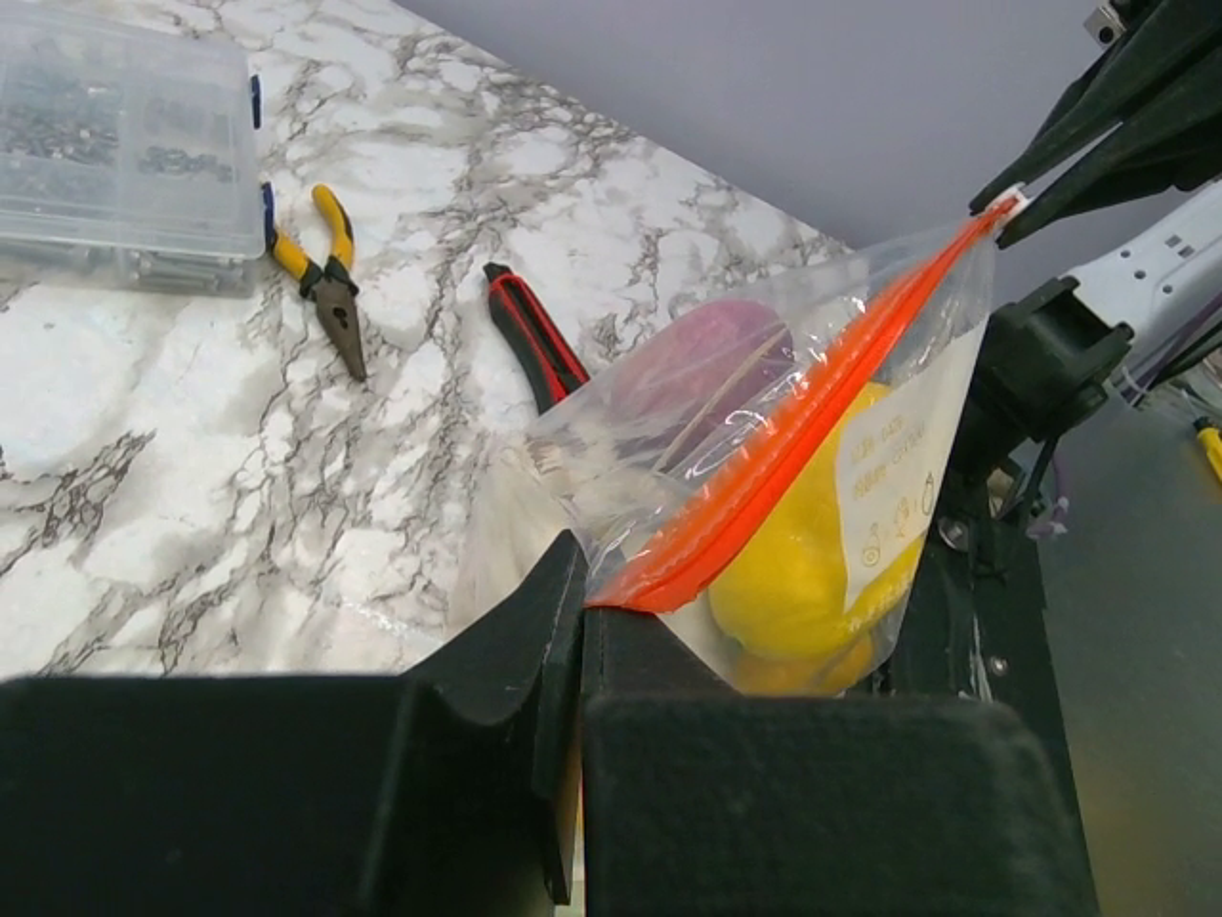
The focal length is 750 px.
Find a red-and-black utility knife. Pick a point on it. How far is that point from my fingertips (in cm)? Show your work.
Where the fingertips would meet: at (584, 562), depth ~ 14.9 cm
Red-and-black utility knife: at (541, 348), depth ~ 46.4 cm
Forward = object depth - fingertip depth = 46.4 - 14.9 = 31.5 cm
Right of the fingertips ~ -4.0 cm
Down from the fingertips ~ -9.2 cm
Total distance = sqrt(forward**2 + right**2 + down**2) = sqrt(31.5**2 + (-4.0)**2 + (-9.2)**2) = 33.1 cm
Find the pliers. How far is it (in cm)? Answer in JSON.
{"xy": [329, 287], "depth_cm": 43.5}
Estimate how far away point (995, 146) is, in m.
0.706
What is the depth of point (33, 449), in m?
0.323
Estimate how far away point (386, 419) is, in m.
0.406
